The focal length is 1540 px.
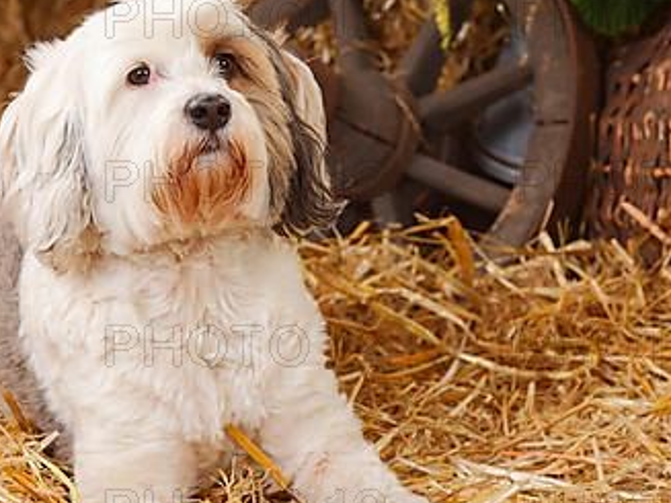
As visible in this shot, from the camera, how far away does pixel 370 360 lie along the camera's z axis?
11.0 feet

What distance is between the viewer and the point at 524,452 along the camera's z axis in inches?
116

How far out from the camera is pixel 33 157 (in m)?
2.67

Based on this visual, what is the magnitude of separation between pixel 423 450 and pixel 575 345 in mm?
548

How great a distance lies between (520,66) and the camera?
378 cm

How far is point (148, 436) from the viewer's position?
2653mm

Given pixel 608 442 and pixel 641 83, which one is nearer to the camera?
pixel 608 442

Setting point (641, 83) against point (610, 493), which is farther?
point (641, 83)

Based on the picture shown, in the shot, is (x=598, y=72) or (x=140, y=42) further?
(x=598, y=72)

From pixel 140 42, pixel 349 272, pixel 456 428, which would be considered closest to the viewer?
pixel 140 42

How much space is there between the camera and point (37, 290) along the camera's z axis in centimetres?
282

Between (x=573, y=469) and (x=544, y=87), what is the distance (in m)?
1.18

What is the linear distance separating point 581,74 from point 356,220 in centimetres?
70

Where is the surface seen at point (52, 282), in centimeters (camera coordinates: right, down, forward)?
(-51, 6, 278)

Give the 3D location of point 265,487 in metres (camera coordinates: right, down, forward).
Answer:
(-0.13, 0.42, 2.77)

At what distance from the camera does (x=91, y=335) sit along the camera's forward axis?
8.80ft

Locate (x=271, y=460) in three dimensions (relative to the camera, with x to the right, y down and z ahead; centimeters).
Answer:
(-11, 37, 276)

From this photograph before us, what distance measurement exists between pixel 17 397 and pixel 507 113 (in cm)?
165

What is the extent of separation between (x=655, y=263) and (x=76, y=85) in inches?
61.5

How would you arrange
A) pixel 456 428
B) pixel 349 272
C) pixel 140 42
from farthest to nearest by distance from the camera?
1. pixel 349 272
2. pixel 456 428
3. pixel 140 42

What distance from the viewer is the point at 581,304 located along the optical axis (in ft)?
11.3

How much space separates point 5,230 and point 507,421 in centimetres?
108

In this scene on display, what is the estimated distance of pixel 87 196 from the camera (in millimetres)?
2619
